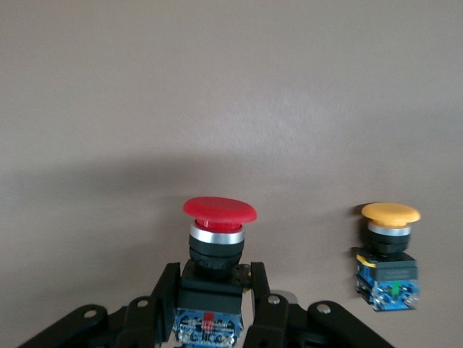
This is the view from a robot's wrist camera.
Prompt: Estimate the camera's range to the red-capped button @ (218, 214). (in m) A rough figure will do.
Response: approx. 0.14 meters

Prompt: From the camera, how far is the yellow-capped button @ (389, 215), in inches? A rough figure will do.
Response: approx. 8 inches

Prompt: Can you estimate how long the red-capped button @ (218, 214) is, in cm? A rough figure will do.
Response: approx. 4 centimeters

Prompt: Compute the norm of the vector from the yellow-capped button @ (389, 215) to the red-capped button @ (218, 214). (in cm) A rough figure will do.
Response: approx. 14 centimeters

